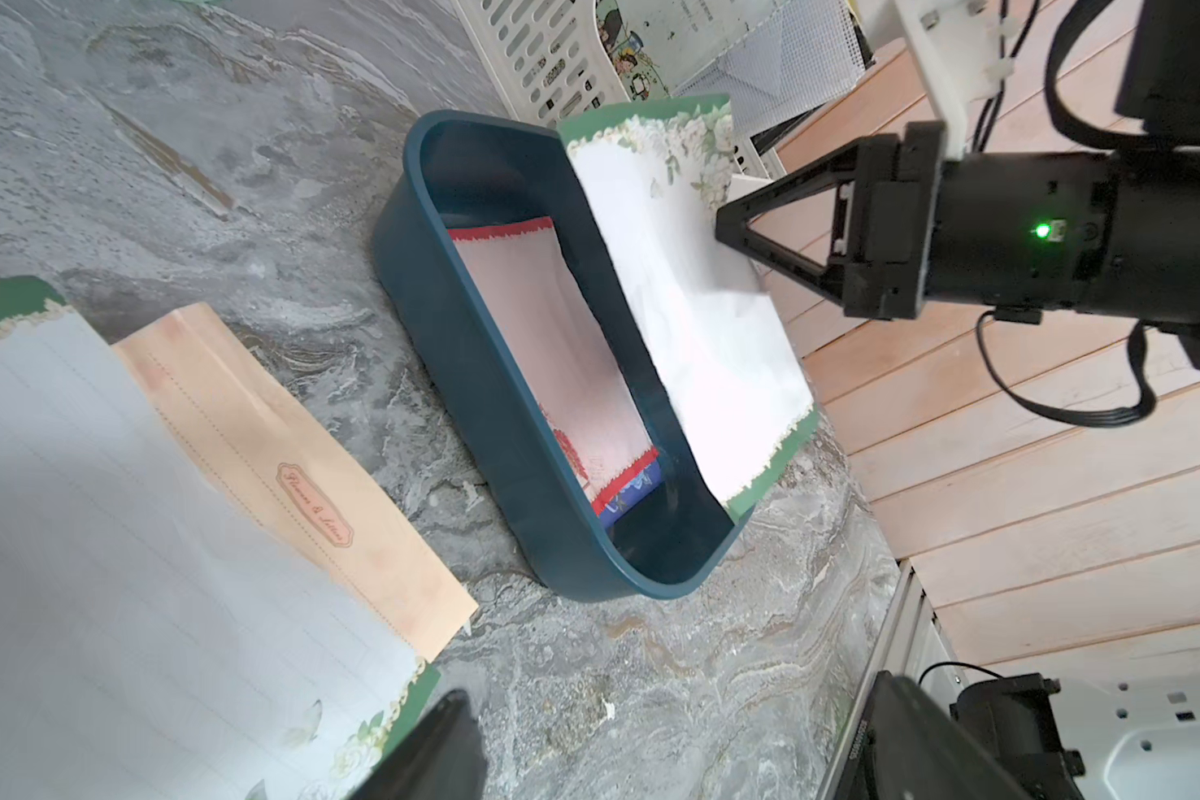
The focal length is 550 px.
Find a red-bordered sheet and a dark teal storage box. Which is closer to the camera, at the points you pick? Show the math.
Red-bordered sheet: at (545, 342), depth ≈ 33.0 cm
Dark teal storage box: at (419, 299), depth ≈ 24.8 cm
Compare the depths: 24.8 < 33.0
Answer: dark teal storage box
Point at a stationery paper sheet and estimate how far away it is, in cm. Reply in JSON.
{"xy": [690, 299], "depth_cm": 24.9}
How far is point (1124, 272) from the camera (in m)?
0.189
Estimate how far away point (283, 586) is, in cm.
17.3
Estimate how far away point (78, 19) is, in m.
0.212
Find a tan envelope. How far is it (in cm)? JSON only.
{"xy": [293, 468], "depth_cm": 18.4}
